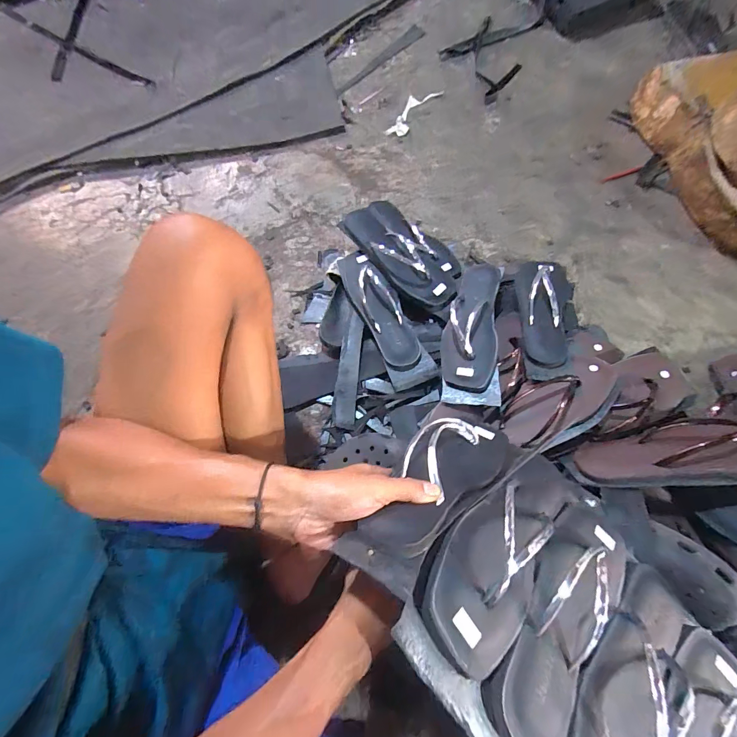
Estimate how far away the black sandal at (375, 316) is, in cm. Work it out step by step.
Endpoints: (346, 255), (412, 367)
True span ≈ 22.4 cm
Span in the image = √((412 − 346)² + (367 − 255)²) = 130 px
Focal length ≈ 360 px
Distance = focal length × true span ÷ span in the image = 360 × 22.4 ÷ 130 = 62.0 cm
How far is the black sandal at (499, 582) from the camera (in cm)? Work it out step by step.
Endpoints: (541, 457), (454, 667)
True span ≈ 21.1 cm
Span in the image = √((541 − 454)² + (667 − 457)²) = 227 px
Distance = focal length × true span ÷ span in the image = 360 × 21.1 ÷ 227 = 33.5 cm
